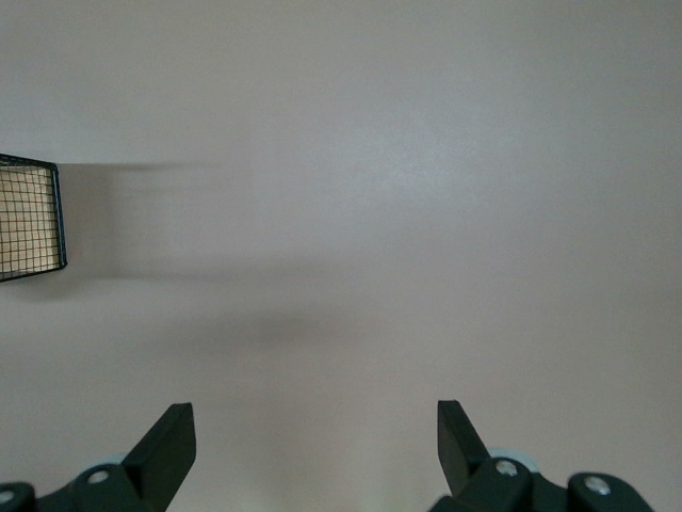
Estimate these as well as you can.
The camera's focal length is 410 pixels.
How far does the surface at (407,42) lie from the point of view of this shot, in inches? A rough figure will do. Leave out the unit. 23
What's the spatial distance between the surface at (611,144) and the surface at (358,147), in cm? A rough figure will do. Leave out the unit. 37
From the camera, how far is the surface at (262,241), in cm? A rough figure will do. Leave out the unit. 62
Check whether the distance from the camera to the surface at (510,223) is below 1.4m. Yes.
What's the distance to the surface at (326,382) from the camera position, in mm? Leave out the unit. 647
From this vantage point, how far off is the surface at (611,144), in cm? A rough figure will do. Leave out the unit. 60
